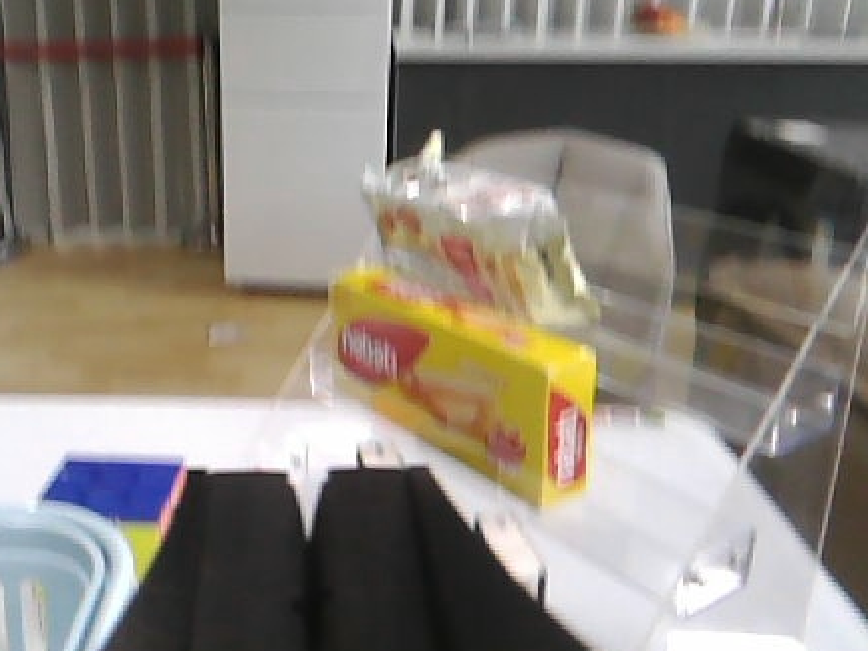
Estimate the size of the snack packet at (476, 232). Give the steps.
Physical size ≈ 15.7 cm
Endpoints: (368, 176), (588, 290)
Size in pixels = sqrt((588 - 368)^2 + (290 - 176)^2) = 248 px
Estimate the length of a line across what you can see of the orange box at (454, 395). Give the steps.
Physical size ≈ 8.9 cm
Endpoints: (435, 445), (490, 308)
Size in pixels = sqrt((490 - 435)^2 + (445 - 308)^2) = 148 px
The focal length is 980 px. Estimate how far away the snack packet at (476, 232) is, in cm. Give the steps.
Distance = focal length * physical size / size in pixels = 980 * 15.7 / 248 = 62.0 cm
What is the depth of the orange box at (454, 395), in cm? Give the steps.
Distance = focal length * physical size / size in pixels = 980 * 8.9 / 148 = 58.9 cm
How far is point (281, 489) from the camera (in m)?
0.11
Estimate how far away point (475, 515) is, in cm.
57.9
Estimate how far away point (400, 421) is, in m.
0.62
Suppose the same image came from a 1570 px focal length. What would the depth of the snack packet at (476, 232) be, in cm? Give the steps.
Distance = focal length * physical size / size in pixels = 1570 * 15.7 / 248 = 99.4 cm
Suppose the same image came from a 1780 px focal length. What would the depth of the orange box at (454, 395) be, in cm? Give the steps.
Distance = focal length * physical size / size in pixels = 1780 * 8.9 / 148 = 107.0 cm
